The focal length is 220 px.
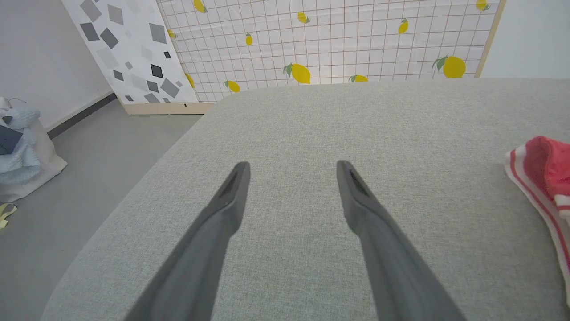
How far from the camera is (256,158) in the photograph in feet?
0.930

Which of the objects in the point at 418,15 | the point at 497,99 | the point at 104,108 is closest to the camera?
the point at 497,99

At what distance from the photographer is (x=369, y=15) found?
2.458 ft

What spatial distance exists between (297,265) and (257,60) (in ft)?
3.007

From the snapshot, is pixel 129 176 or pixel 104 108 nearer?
pixel 129 176

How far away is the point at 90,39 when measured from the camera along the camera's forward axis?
40.03 inches

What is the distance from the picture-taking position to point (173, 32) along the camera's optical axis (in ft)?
3.048

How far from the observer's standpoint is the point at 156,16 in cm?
88.9

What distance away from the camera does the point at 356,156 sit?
0.824 ft

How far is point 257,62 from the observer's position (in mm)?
941

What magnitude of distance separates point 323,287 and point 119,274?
19.1 cm

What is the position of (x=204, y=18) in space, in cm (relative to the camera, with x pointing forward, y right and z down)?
(86.7, -32.2, -54.3)

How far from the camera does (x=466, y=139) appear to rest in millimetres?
240

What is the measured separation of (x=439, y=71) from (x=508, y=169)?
2.605 ft

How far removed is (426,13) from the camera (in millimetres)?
708

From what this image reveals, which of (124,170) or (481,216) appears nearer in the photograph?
(481,216)

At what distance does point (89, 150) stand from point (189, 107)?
58.6 cm

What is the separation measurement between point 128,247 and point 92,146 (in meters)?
1.311

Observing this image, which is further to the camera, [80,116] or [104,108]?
[104,108]

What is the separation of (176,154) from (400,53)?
851 mm

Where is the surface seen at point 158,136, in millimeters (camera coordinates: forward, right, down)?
(1119, -652, -84)

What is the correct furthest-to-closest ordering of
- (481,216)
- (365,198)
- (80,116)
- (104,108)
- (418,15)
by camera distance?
(104,108) → (80,116) → (418,15) → (481,216) → (365,198)

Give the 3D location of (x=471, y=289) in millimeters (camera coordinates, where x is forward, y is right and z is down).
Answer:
(143, 130, 95)
